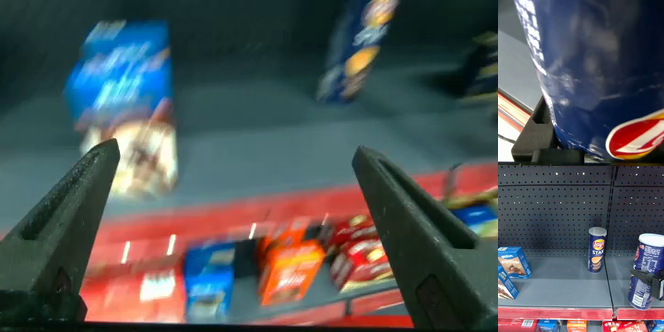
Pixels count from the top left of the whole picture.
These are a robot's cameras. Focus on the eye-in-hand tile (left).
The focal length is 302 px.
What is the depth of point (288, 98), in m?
0.518
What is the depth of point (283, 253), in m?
0.589
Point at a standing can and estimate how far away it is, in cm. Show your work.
Position in the image: (356, 51)
Edges: (331, 38), (375, 57)
Size in the image = sqrt((375 - 331)^2 + (57 - 38)^2) = 48 px
True size: about 7.3 cm
Distance from the camera = focal length * true size / size in the image = 302 * 7.3 / 48 = 45.9 cm
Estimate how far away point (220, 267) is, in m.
0.584
